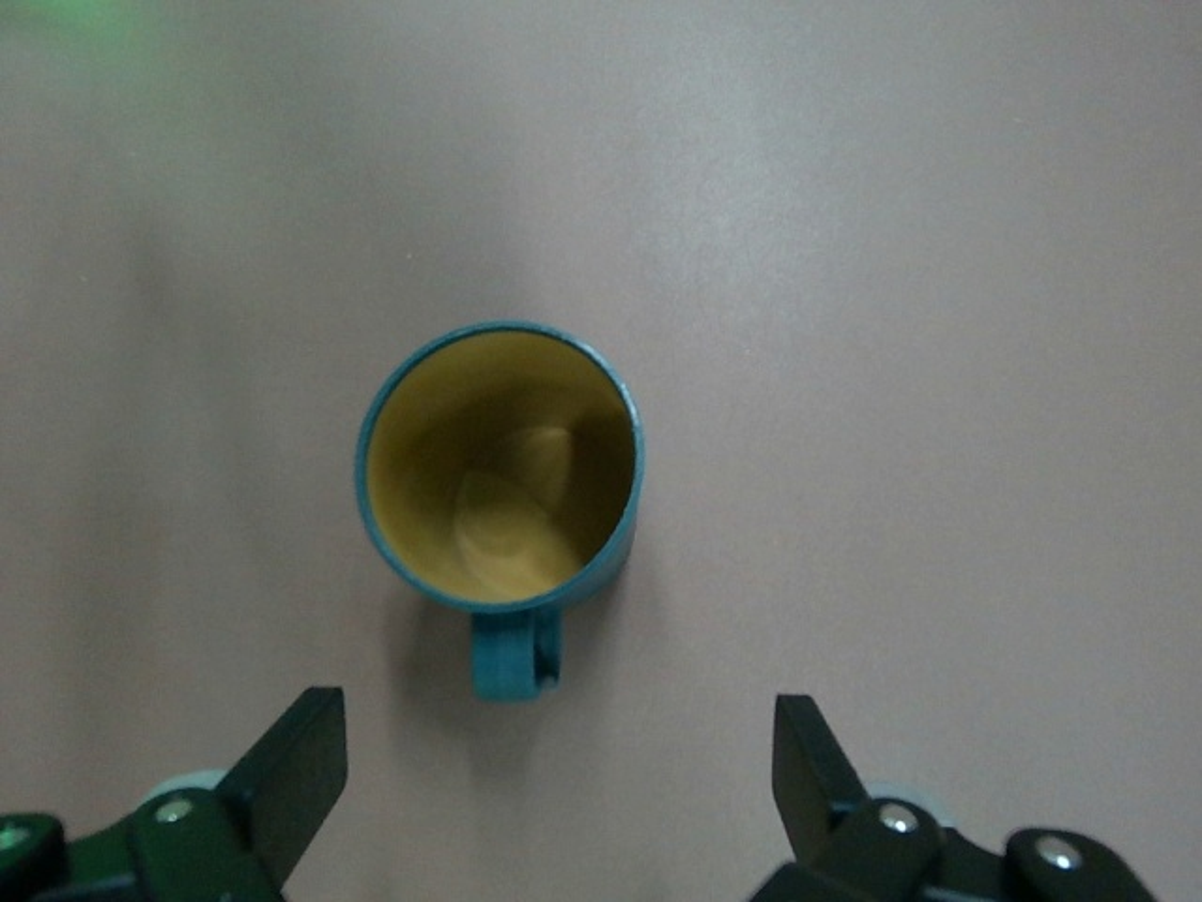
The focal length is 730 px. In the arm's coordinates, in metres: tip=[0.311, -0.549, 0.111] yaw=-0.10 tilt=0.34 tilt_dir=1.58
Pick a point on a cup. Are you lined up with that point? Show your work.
Cup: at (498, 455)
Going straight down, the gripper lands at: (594, 697)
Gap right in the picture: about -0.038 m
Gap up in the picture: about 0.096 m
Picture right, in the arm's axes = (cos(yaw), sin(yaw)) = (cos(-0.10), sin(-0.10)) = (0.995, -0.100)
Picture up, in the arm's axes = (-sin(yaw), cos(yaw)) = (0.100, 0.995)
Move = gap right * picture right + gap up * picture up = -0.038 * (0.995, -0.100) + 0.096 * (0.100, 0.995) = (-0.028, 0.099) m
Goal = tip + move = (0.311, -0.549) + (-0.028, 0.099) = (0.283, -0.450) m
Length of the move = sqrt((-0.028)^2 + 0.099^2) = 0.103 m
Lined up (within 0.02 m)? 0.103 >= 0.02, so no
